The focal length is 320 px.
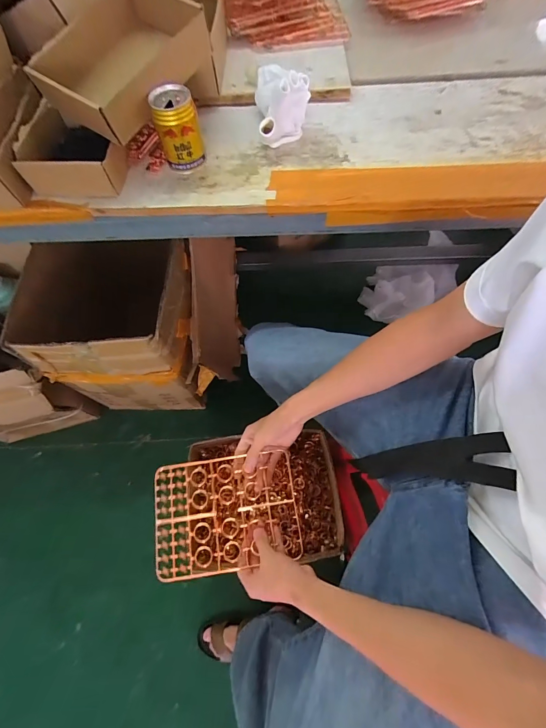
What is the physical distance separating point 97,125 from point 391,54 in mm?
585

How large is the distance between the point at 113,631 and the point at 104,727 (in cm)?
17.5

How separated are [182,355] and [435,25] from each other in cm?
82.0

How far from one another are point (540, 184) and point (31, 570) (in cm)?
136.3

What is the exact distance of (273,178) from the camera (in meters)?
0.501

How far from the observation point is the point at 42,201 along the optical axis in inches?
19.68

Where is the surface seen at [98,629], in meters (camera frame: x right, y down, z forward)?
(-0.452, 0.688, 0.836)

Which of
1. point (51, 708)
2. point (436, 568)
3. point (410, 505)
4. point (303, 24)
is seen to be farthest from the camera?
point (51, 708)

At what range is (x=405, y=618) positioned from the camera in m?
0.344

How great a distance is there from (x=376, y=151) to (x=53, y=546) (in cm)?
117.7

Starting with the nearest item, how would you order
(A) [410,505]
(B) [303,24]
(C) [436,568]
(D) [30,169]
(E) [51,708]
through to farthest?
(C) [436,568]
(A) [410,505]
(D) [30,169]
(B) [303,24]
(E) [51,708]

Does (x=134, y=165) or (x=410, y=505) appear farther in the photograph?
(x=134, y=165)

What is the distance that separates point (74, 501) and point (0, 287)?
0.649m

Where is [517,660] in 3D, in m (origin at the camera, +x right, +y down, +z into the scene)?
(0.211, 0.256, 0.279)

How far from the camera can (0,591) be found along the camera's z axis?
2.780 feet

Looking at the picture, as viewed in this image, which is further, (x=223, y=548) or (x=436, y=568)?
(x=223, y=548)

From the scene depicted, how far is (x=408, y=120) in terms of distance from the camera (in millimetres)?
526

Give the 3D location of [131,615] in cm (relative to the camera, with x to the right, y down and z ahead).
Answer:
(-37.9, 67.2, 86.3)

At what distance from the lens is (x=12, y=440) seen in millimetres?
992

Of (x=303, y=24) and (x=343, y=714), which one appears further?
(x=303, y=24)

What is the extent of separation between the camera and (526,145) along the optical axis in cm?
49.8

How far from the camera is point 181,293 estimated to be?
775mm

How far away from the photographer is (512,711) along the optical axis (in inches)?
9.97
